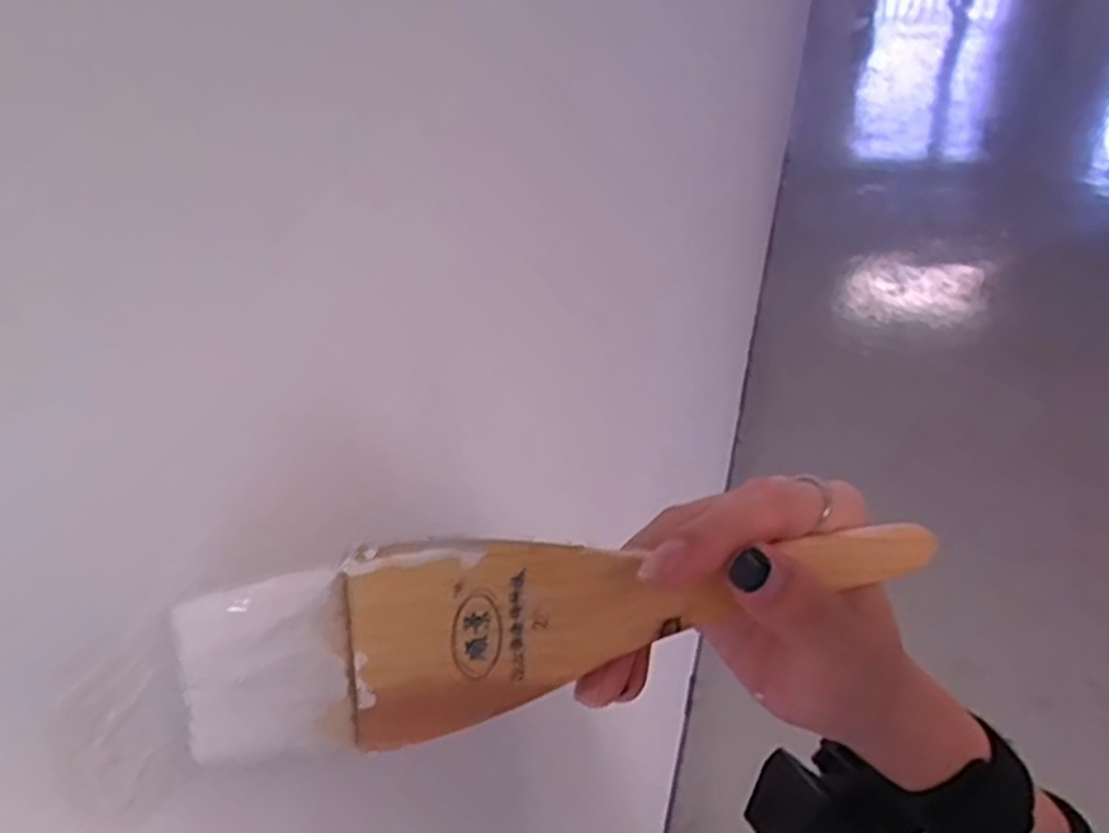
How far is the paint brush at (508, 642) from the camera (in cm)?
21.3
